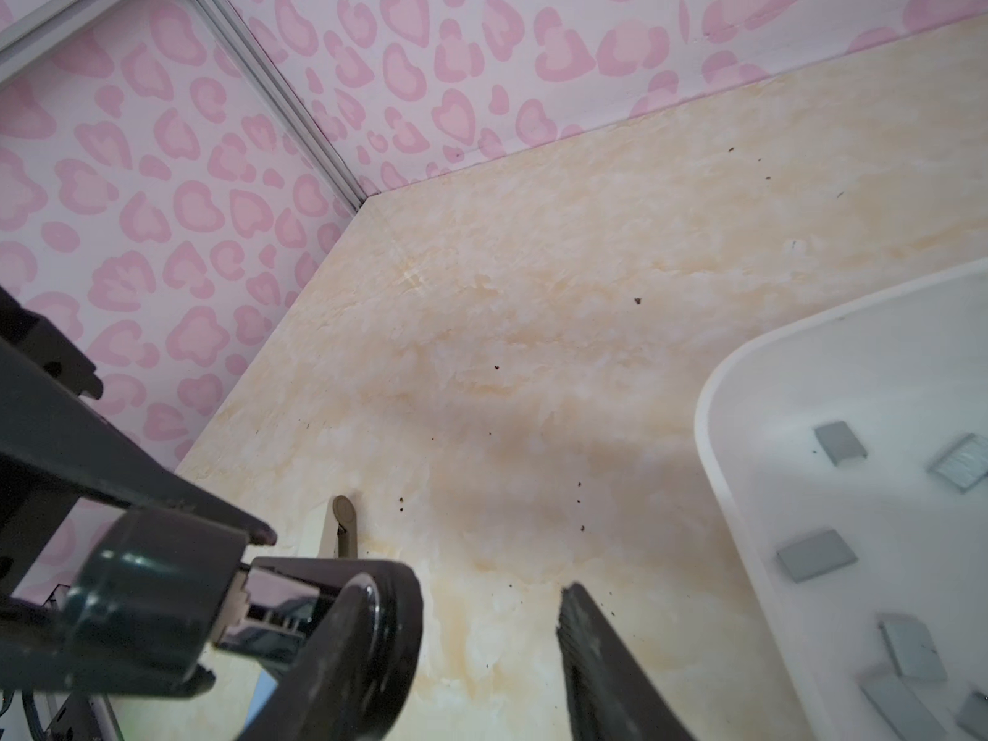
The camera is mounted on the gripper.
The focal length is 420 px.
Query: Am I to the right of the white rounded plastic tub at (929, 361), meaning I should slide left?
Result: no
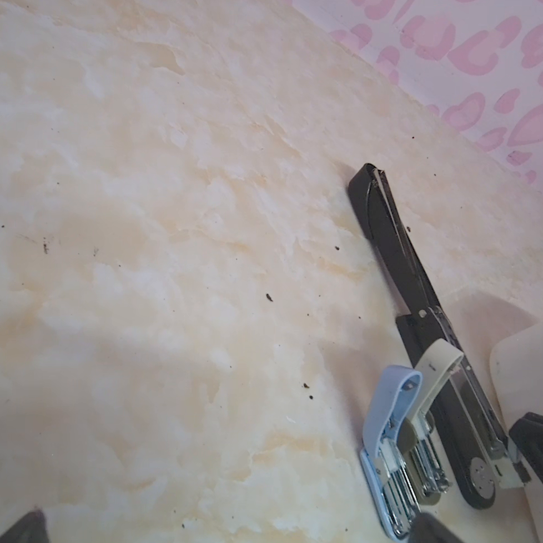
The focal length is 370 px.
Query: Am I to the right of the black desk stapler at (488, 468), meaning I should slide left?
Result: no
